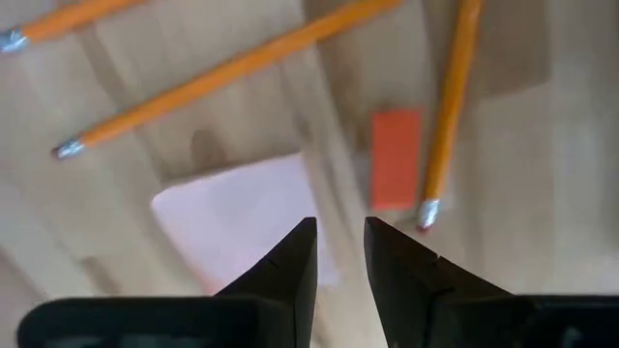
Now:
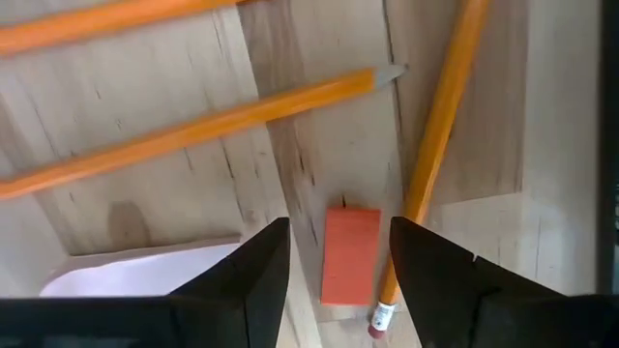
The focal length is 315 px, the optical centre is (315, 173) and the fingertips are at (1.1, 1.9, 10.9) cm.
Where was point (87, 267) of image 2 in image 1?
[178, 184]
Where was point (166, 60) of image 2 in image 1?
out of view
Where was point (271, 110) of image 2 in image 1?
[317, 29]
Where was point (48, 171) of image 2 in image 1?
[143, 107]
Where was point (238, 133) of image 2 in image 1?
[291, 55]
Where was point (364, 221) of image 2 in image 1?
[406, 122]
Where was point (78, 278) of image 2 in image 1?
[173, 194]
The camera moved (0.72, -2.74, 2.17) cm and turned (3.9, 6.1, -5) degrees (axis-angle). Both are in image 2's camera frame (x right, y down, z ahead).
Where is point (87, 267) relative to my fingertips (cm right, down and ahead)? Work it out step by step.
Same point in image 1: (178, 184)
Lens distortion: small
Corrected for the turn = (178, 184) rotated by (-3.9, -6.1, 5) degrees = (134, 193)
Disparity in y = 193 − 267 = -74 px
Pixels from centre = 193 − 173 = 20 px
Depth = (focal length × move down − pixels from centre × move ahead) / disparity = (315 × (-2.74) − 20 × 2.17) / (-74) = (-863.1 − 43.4) / (-74) = -906.5 / (-74) = 12.2 cm
Right of the camera = (x − centre x) × depth / focal length = (87 − 315) × 12.2 / 315 = -8.8 cm
Down from the camera = (y − centre y) × depth / focal length = (267 − 173) × 12.2 / 315 = 3.6 cm
Offset = (right, down, depth) − fingertips = (-8.8, 3.6, 12.2) − (1.1, 1.9, 10.9) = (-9.9, 1.7, 1.3) cm
Would the fingertips close on that exact spot? no
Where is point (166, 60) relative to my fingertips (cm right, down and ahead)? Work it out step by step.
Same point in image 1: out of view, so can't triangulate
Depth ≈ 10.2 cm
Right of the camera = (x − centre x) × depth / focal length = (166 − 315) × 10.2 / 315 = -4.8 cm
Down from the camera = (y − centre y) × depth / focal length = (60 − 173) × 10.2 / 315 = -3.7 cm
Offset = (right, down, depth) − fingertips = (-4.8, -3.7, 10.2) − (1.1, 1.9, 10.9) = (-5.9, -5.6, -0.7) cm
Would the fingertips close on that exact spot? no
